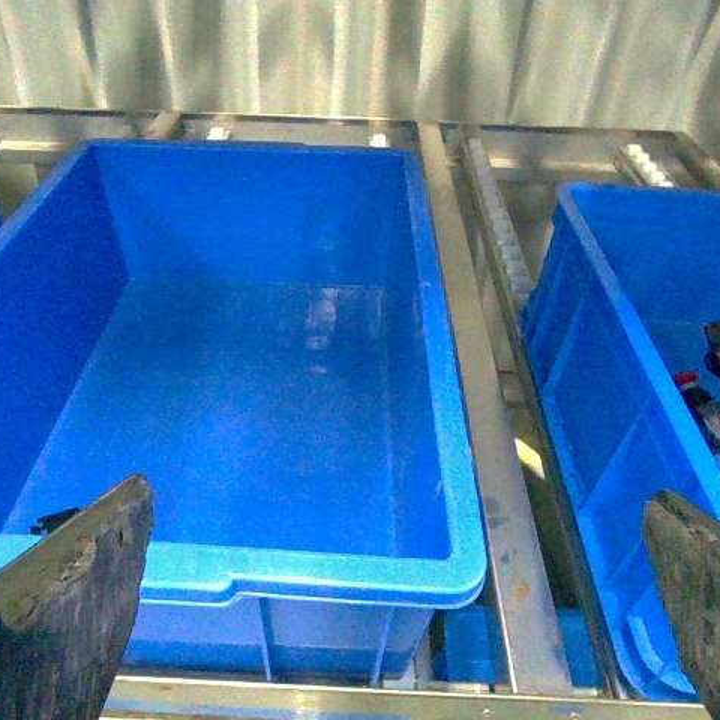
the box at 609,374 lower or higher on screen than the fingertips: Higher.
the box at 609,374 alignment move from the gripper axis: 7.7 inches right / 6.2 inches down.
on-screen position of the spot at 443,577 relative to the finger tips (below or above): Below.
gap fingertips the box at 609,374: 15.7 inches.
